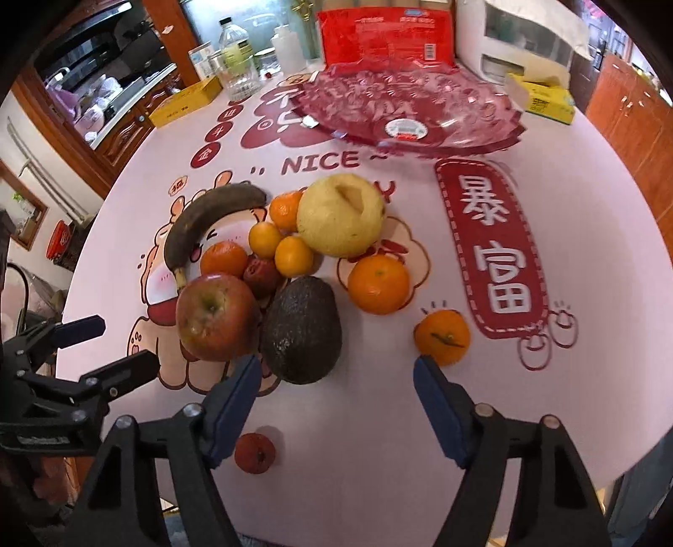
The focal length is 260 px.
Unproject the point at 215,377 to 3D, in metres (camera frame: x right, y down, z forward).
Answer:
(-0.107, 0.077, 0.199)

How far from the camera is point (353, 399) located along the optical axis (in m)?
0.18

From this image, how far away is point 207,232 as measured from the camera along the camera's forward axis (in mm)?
261

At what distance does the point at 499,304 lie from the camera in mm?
188

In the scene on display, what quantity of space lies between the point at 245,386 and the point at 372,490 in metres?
0.14

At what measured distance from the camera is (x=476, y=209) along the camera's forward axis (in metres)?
0.23

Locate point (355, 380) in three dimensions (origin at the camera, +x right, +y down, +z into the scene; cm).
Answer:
(1.4, 6.8, 18.5)

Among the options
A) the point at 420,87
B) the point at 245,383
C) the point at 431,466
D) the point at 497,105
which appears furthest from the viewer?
the point at 420,87

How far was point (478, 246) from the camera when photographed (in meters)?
0.21

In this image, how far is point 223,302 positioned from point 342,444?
5.27 inches

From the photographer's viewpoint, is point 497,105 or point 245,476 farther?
point 497,105

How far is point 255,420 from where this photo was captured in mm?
181

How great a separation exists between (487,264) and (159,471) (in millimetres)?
385

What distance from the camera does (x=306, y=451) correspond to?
168mm

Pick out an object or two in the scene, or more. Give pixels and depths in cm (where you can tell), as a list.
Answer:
- white appliance (517, 42)
- avocado (301, 330): 15.4 cm
- small orange (442, 336): 15.5 cm
- yellow tissue box (542, 98)
- red package (385, 38)

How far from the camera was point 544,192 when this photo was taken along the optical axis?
0.737 feet

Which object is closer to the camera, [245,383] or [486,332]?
[245,383]

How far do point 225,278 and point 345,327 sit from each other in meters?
0.10
